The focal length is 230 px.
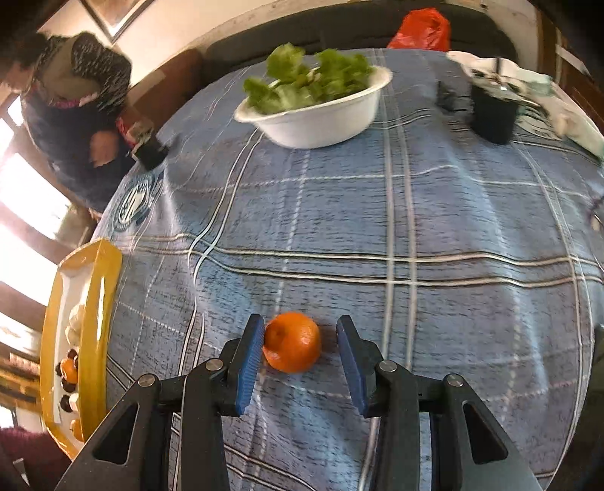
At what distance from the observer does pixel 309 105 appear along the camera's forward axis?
7.03 inches

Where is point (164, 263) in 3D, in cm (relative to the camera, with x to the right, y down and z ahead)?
(-14.0, 0.4, 21.3)

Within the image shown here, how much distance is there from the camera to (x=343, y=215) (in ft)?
0.540

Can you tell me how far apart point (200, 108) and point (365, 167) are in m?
0.417

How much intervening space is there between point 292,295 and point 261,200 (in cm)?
9.3

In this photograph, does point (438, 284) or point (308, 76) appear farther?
point (308, 76)

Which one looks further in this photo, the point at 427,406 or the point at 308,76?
the point at 308,76

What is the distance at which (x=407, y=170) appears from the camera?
15.8 centimetres

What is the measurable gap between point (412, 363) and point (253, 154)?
241mm

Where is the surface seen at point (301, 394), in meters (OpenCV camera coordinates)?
(0.001, 0.078, 0.119)

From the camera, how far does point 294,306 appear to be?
14.8 cm

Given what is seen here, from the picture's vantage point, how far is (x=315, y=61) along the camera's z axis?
32.8cm

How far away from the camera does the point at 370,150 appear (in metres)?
0.179

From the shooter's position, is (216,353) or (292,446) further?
(216,353)

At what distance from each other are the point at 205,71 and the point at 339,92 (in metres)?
1.604

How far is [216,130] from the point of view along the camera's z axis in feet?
0.988

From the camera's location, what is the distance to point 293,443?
0.107m
